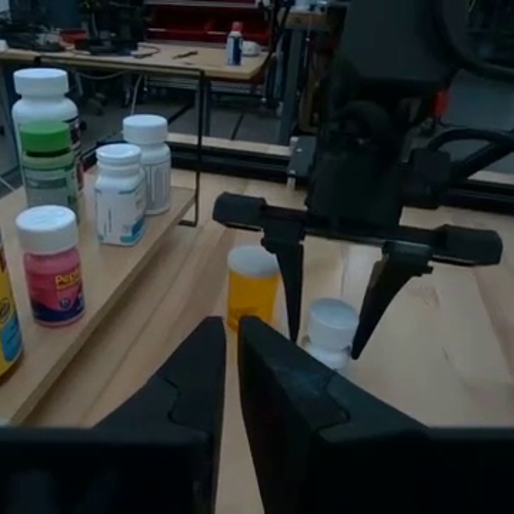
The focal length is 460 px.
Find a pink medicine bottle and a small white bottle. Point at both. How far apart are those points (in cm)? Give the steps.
Pink medicine bottle: at (44, 223), depth ≈ 29.2 cm
Small white bottle: at (122, 176), depth ≈ 39.8 cm
Offset in the image plane ≈ 5.9 cm
Depth offset = 39.8 - 29.2 = 10.6 cm
Total distance = √(offset in the image plane² + depth offset²) = √(5.9² + 10.6²) = 12.1 cm
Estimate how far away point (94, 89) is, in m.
3.692
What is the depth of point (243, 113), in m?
3.594
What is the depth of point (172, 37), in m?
2.804
